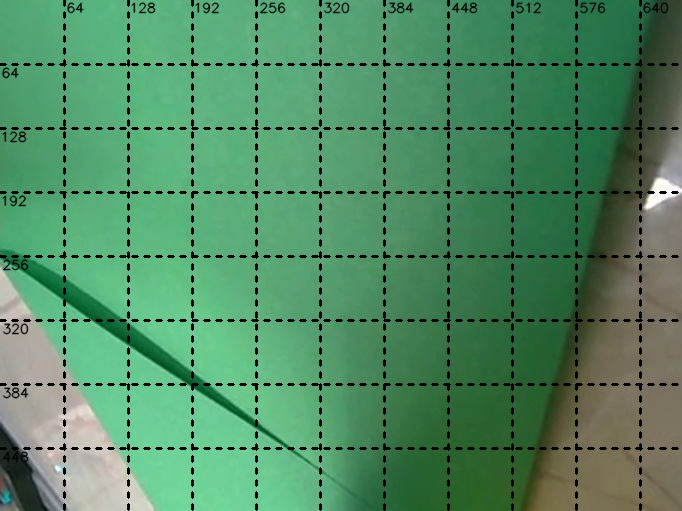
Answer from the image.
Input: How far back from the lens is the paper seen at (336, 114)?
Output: 6.3 centimetres
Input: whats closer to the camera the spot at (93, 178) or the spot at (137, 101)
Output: the spot at (137, 101)
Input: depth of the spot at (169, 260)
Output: 9.9 centimetres
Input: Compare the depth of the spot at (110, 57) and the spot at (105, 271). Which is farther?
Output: the spot at (105, 271)
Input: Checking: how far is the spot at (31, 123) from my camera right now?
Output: 11.9 centimetres
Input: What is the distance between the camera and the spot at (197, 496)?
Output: 13.5 centimetres
